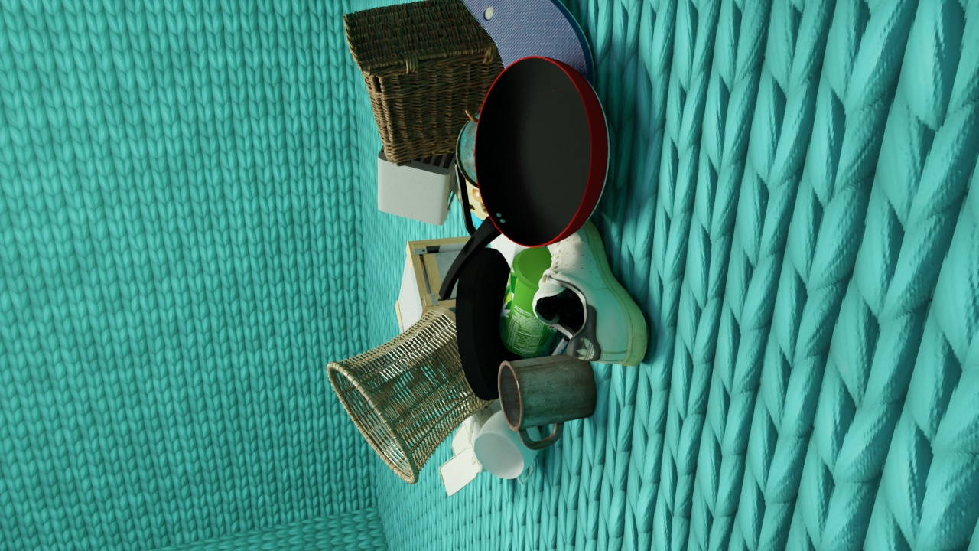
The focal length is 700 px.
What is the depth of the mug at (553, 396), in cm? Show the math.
Endpoints: (499, 400), (596, 400)
Real size ≈ 12.6 cm
Size in pixels = 596 - 499 = 97 px
Depth = focal length · real size / size in pixels = 700 · 12.6 / 97 = 90.9 cm
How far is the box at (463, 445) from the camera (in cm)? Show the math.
Endpoints: (489, 405), (449, 496)
Real size ≈ 17.7 cm
Size in pixels = √((489 - 449)² + (496 - 405)²) = 99 px
Depth = focal length · real size / size in pixels = 700 · 17.7 / 99 = 125.2 cm
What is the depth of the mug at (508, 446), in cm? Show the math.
Endpoints: (482, 425), (523, 473)
Real size ≈ 9.9 cm
Size in pixels = √((523 - 482)² + (473 - 425)²) = 63 px
Depth = focal length · real size / size in pixels = 700 · 9.9 / 63 = 110.0 cm
